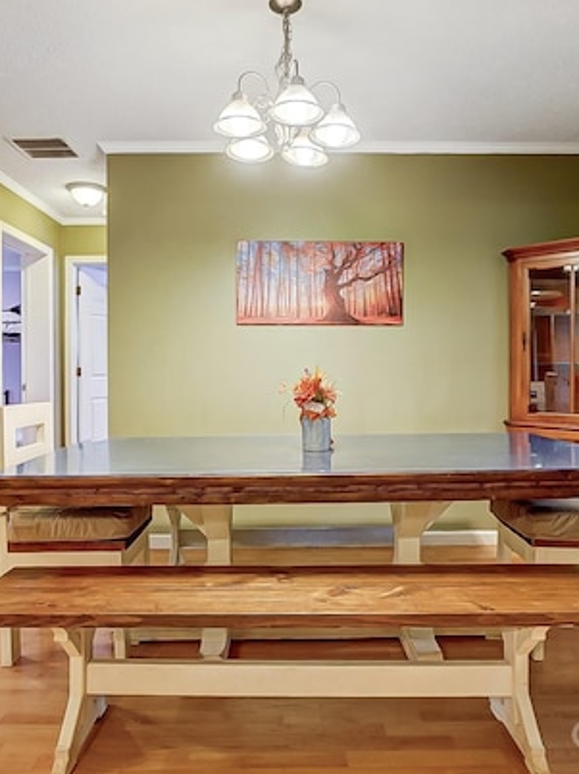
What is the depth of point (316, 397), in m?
2.105
